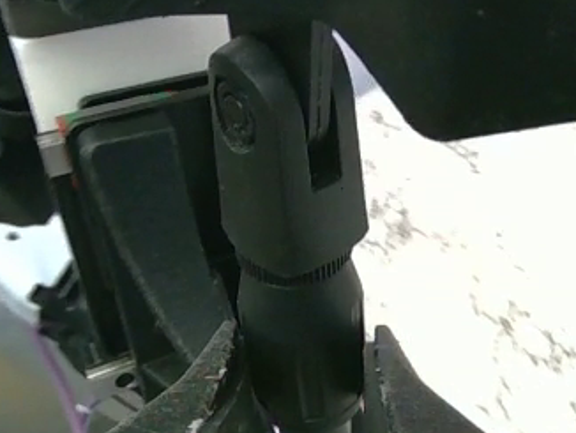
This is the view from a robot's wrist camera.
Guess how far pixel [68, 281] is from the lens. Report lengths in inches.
Roughly 17.3 inches.
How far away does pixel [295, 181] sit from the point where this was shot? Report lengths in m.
Roughly 0.101 meters.
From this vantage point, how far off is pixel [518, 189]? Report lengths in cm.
Roughly 50.4 centimeters.
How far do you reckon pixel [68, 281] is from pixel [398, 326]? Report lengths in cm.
Roughly 21.9 centimeters.
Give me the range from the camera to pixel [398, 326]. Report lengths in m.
Roughly 0.478 meters.
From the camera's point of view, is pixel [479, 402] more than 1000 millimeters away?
No.
